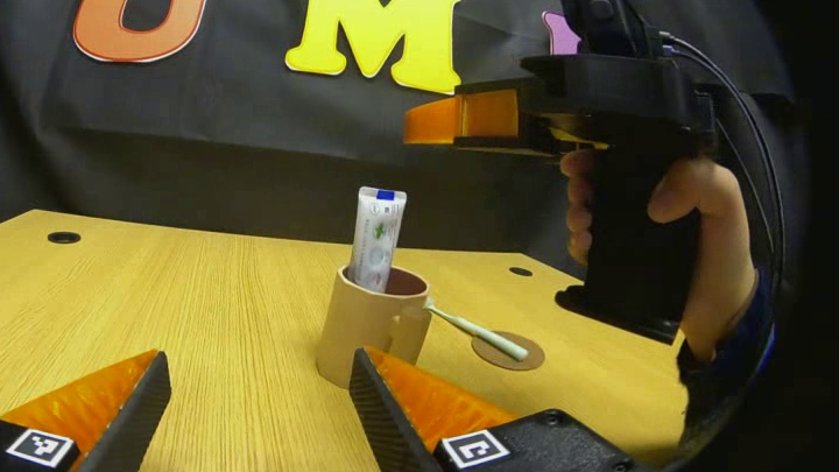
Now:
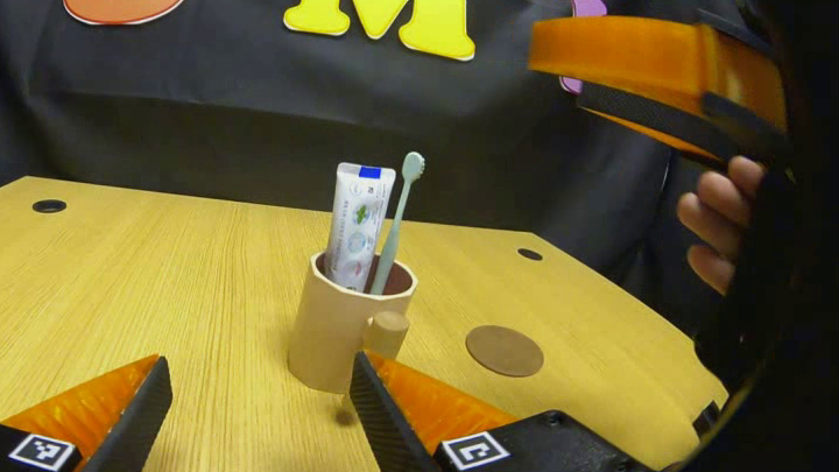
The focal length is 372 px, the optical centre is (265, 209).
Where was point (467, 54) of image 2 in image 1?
[454, 88]
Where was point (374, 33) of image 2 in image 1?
[369, 71]
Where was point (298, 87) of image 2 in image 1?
[300, 125]
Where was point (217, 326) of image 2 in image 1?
[248, 344]
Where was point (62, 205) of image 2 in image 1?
[76, 237]
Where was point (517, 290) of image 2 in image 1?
[513, 302]
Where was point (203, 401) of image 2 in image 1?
[248, 408]
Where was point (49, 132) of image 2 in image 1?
[58, 166]
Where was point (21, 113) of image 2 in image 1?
[31, 145]
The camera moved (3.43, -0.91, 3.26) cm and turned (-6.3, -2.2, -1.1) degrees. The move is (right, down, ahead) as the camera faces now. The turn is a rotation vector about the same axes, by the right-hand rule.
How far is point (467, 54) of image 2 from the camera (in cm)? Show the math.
Match in image 1: (454, 88)
Lens distortion: too large to triangulate
Depth by eye: about 54.7 cm
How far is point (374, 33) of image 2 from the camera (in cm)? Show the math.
Match in image 1: (369, 71)
Lens distortion: too large to triangulate
Depth by eye: about 54.7 cm
